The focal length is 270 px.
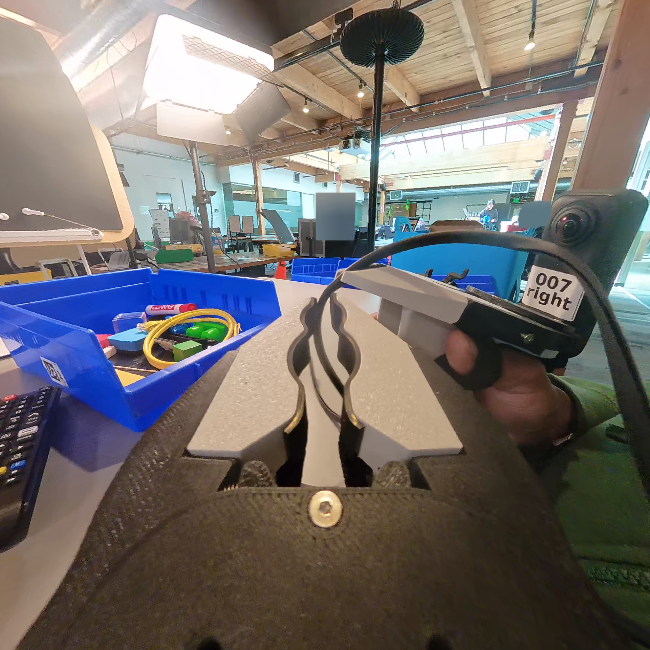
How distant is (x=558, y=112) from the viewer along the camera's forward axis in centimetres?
430.3

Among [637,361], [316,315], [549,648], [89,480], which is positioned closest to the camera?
[549,648]

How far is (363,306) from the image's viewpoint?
608 mm

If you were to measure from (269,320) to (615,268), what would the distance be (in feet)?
1.098

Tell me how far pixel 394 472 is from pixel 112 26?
3964 mm

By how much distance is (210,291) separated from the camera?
1.386 feet

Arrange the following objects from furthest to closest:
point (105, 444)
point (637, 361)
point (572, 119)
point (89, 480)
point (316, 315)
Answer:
point (572, 119)
point (637, 361)
point (105, 444)
point (89, 480)
point (316, 315)

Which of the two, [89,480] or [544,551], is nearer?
[544,551]

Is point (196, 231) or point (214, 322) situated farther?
point (196, 231)

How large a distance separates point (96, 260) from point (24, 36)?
181.2 cm

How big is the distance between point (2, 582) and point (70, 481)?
0.200ft

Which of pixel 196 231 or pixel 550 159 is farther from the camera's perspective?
pixel 550 159

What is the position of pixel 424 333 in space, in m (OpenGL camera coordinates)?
(0.057, -0.005, -0.157)

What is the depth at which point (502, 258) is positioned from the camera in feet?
2.508

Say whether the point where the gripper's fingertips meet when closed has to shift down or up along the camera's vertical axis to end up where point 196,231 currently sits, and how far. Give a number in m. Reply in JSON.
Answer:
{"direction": "up", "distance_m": 1.247}

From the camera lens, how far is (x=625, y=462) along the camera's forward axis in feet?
0.565

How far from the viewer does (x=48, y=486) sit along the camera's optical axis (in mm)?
193

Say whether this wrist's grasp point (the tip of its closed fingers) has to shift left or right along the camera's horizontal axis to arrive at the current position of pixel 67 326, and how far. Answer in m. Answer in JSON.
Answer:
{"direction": "left", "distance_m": 0.193}

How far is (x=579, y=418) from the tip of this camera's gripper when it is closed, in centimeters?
20.7

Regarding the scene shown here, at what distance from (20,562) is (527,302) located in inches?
14.15

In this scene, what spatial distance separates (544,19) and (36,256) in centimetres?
571.2

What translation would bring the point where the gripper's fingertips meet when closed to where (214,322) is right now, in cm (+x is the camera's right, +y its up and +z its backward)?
(-16.8, -1.3, -26.3)

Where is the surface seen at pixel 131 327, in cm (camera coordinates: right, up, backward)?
(-30.5, -0.4, -42.9)

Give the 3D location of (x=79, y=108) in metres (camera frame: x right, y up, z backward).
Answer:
(-0.467, 0.412, -0.519)

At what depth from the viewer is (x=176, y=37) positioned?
443 mm

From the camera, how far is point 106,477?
0.200 m

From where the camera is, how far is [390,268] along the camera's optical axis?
14.5 cm
